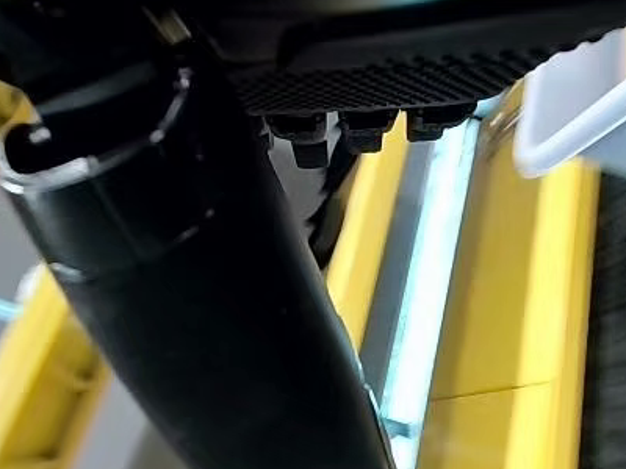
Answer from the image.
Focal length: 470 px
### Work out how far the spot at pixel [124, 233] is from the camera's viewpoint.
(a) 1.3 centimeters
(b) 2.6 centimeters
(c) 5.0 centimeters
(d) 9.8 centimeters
c

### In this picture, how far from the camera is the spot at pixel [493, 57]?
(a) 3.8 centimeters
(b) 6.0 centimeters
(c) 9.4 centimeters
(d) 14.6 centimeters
b

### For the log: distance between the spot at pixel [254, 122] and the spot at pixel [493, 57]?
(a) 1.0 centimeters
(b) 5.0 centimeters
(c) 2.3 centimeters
b

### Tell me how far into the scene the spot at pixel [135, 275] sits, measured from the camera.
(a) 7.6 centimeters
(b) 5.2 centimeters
b

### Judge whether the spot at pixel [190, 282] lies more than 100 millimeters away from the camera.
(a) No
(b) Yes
a

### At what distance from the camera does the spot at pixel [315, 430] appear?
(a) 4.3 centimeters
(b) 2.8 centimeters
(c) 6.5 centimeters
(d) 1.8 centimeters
c

